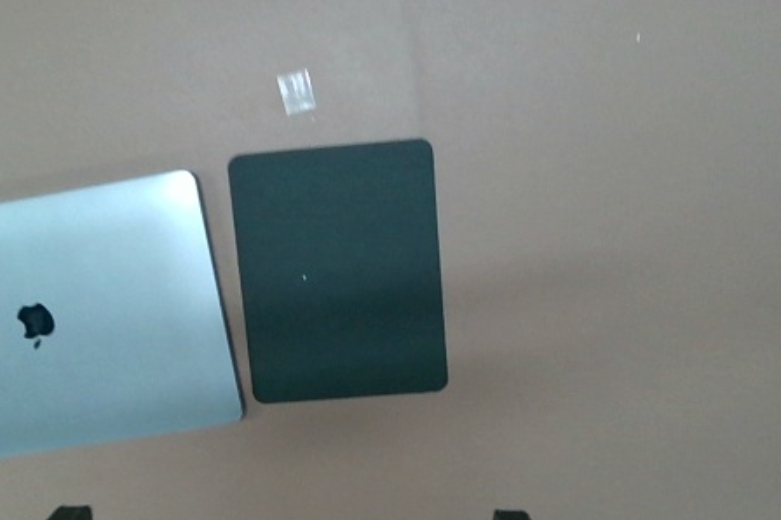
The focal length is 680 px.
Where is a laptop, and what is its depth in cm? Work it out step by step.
Location: (49, 321)
Edge pixels: (18, 201), (63, 448)
Size in pixels = √((63 − 18)² + (448 − 201)²) = 251 px
Actual size ≈ 21.1 cm
Distance from the camera = focal length × actual size ÷ size in pixels = 680 × 21.1 ÷ 251 = 57.2 cm
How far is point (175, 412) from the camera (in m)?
0.56
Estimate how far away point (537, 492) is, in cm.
57.3
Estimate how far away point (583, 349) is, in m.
0.55
